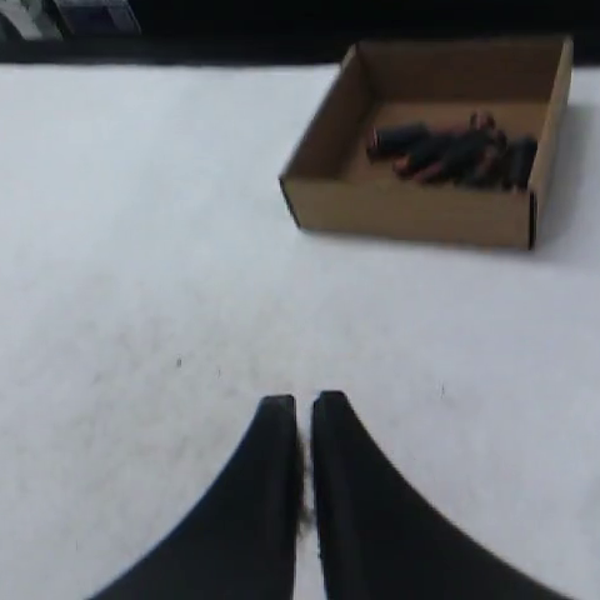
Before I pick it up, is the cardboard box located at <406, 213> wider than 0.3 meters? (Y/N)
N.

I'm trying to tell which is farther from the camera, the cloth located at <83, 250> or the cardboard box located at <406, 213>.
The cloth.

